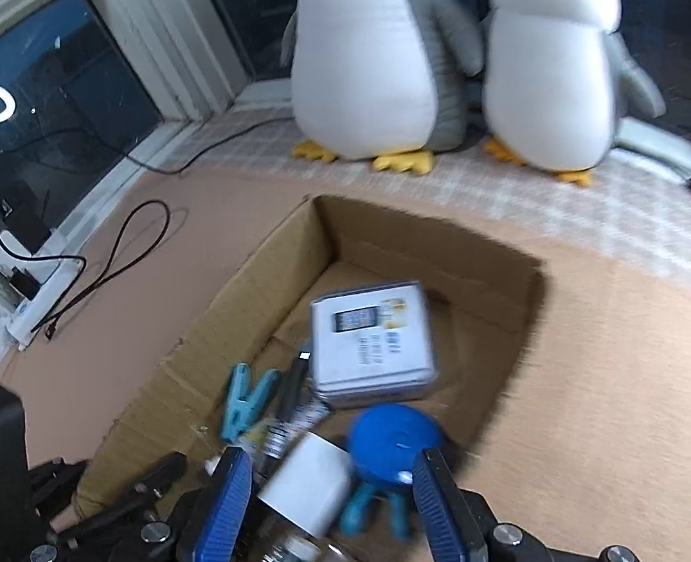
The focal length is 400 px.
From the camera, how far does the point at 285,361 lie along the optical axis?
0.26 m

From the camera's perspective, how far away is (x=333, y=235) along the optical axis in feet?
0.96

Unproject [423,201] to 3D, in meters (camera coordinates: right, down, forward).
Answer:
(0.067, -0.070, 0.337)

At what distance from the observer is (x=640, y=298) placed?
22.7cm

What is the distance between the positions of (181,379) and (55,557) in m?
0.18

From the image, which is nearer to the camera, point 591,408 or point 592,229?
point 591,408

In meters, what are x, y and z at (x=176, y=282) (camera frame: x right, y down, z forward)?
(-0.158, -0.003, 0.352)

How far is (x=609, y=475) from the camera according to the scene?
16.7 cm

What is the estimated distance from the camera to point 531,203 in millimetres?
308

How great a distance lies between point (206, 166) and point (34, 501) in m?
0.43

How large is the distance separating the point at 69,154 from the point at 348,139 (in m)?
0.42

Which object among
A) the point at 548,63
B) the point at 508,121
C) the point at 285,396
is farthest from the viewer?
the point at 508,121

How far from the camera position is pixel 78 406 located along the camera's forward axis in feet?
0.96

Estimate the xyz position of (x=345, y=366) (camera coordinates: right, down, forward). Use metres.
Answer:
(0.000, 0.047, 0.216)

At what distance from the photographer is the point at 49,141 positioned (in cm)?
43.5

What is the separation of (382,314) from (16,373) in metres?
0.45

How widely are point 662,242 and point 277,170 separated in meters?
0.39

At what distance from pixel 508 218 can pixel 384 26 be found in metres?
0.19

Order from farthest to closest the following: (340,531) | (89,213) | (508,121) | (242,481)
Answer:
1. (89,213)
2. (508,121)
3. (340,531)
4. (242,481)

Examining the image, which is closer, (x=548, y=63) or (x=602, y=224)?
(x=548, y=63)

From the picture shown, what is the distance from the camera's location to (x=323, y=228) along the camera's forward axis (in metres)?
0.29

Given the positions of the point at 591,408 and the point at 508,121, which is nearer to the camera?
the point at 591,408

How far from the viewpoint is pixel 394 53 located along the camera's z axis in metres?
0.30
